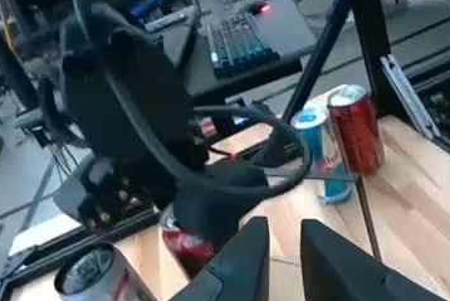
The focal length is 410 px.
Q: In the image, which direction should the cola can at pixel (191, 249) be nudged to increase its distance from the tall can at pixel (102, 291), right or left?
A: right
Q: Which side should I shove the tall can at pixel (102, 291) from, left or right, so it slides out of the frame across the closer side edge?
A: right
